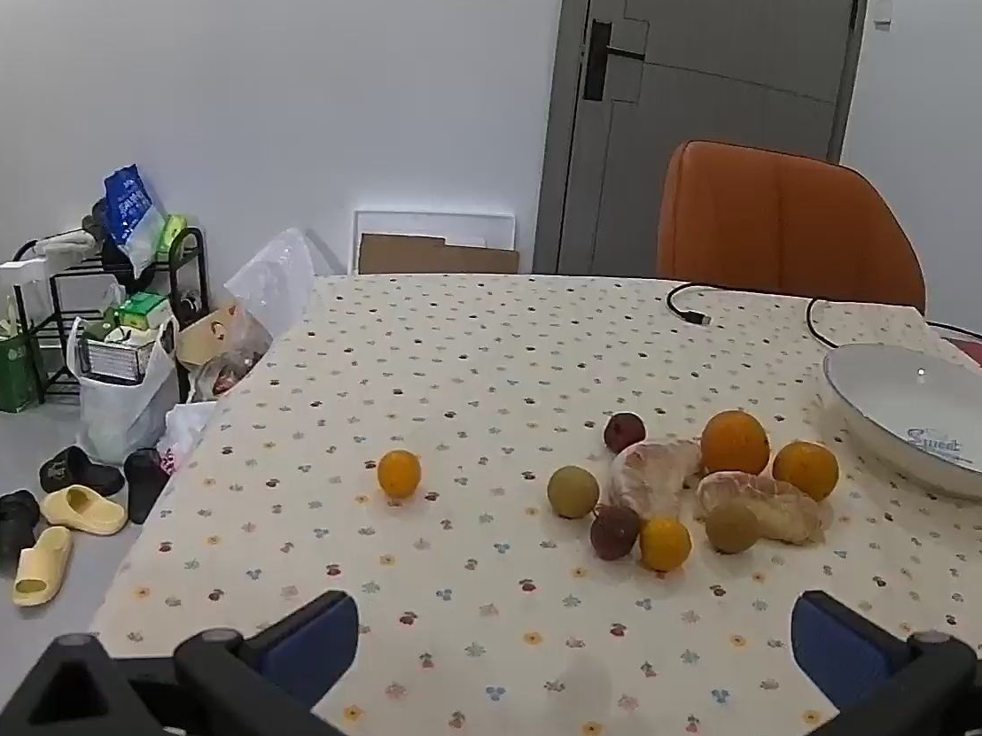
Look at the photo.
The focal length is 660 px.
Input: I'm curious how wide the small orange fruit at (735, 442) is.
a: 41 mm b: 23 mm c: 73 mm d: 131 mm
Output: a: 41 mm
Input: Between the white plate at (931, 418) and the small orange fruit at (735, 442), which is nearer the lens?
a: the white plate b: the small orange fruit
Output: b: the small orange fruit
